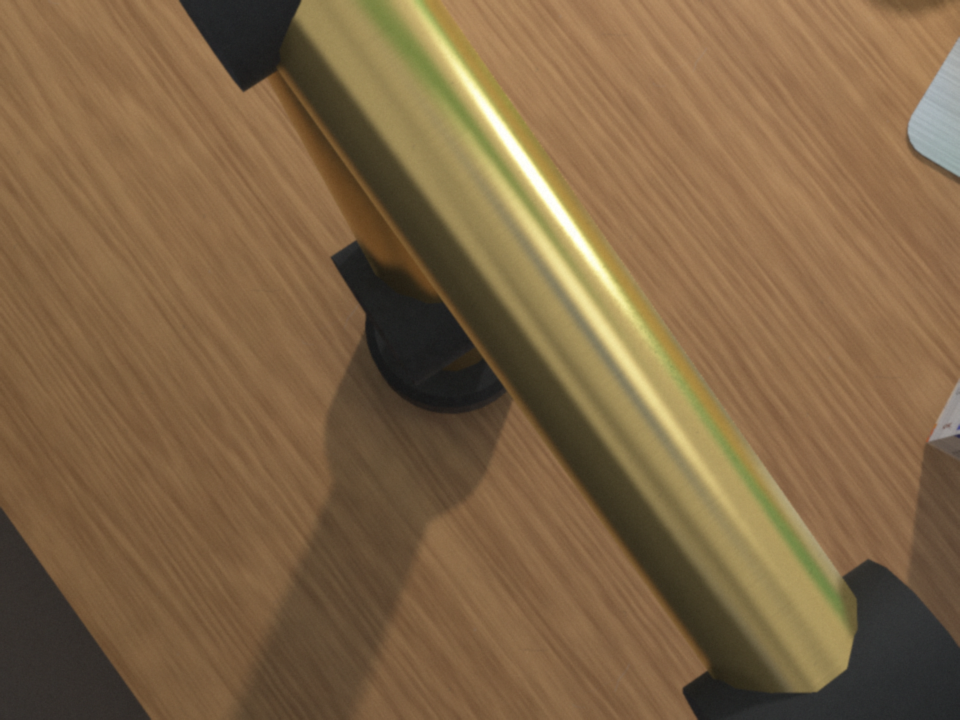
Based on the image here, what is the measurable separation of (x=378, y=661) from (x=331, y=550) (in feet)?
0.168

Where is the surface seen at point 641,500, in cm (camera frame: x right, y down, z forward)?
(3.8, 3.3, 35.0)

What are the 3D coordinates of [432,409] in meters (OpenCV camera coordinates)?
(-0.020, 0.021, 0.632)

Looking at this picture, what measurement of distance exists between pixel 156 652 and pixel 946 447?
347 mm

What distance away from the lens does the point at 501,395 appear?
0.641 meters

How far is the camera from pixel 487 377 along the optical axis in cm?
61.3

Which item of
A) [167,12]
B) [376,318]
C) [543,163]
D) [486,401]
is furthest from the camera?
[167,12]

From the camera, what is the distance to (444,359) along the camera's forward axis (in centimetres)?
50.2

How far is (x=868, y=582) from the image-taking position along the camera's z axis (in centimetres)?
36.9

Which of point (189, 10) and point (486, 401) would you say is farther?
point (486, 401)

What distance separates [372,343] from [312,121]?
9.15 inches

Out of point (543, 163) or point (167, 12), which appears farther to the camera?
point (167, 12)

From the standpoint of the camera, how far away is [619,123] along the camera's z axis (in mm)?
663

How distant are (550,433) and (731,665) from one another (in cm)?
7.2

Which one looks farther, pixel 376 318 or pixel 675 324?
pixel 675 324

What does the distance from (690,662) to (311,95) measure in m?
0.369

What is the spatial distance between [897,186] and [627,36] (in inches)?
5.42

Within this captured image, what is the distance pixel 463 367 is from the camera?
61.0 centimetres

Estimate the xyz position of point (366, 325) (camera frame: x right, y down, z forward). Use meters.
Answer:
(-0.047, -0.014, 0.619)

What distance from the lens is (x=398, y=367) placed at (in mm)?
613

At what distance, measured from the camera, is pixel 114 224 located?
657mm

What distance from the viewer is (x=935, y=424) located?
644 mm

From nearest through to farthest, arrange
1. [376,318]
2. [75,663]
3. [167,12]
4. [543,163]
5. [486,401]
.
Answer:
[543,163] → [376,318] → [75,663] → [486,401] → [167,12]
